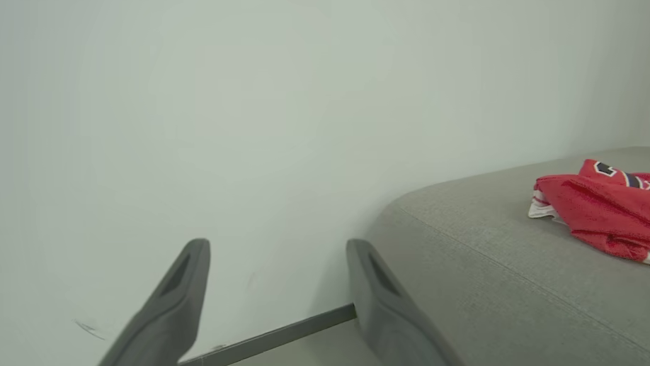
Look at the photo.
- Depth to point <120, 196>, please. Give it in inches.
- 16.1 in
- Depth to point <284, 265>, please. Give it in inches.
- 23.7 in
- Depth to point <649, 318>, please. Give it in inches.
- 13.4 in
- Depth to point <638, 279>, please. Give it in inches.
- 14.9 in
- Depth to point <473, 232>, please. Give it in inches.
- 18.8 in
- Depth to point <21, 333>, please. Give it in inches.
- 15.7 in
